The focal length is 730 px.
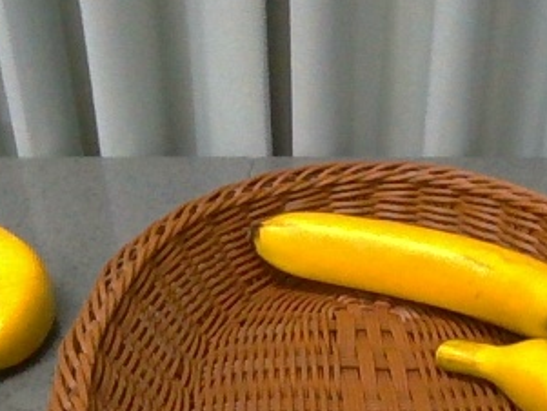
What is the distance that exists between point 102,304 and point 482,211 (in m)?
0.220

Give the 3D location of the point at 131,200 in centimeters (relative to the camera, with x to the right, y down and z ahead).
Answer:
(-10.9, -0.3, 56.4)

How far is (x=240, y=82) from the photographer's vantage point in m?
0.628

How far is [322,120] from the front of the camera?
0.640 meters

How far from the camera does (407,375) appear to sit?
0.339 metres

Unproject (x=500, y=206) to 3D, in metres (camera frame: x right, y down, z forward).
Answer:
(0.127, 0.001, 0.403)

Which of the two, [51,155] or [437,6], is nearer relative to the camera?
[437,6]

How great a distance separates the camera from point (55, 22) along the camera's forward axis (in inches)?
24.97

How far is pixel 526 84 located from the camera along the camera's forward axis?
25.23 inches

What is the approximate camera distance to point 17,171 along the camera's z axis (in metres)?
0.626

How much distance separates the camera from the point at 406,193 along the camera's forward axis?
1.406ft

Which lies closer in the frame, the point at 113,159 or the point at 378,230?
the point at 378,230

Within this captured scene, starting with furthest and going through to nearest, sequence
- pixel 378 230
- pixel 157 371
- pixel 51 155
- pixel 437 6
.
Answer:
pixel 51 155
pixel 437 6
pixel 378 230
pixel 157 371

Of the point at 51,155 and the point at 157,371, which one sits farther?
the point at 51,155

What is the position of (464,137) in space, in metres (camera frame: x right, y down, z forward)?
(0.170, -0.060, 0.649)

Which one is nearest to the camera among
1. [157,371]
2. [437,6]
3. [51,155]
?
[157,371]

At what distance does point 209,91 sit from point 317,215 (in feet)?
0.893

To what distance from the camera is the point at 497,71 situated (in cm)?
64.0

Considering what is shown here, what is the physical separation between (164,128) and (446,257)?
1.195 feet

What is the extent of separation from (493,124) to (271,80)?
0.671 ft

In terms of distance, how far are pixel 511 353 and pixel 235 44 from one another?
1.247ft

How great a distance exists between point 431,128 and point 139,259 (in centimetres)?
38.3

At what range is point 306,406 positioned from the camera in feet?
1.047
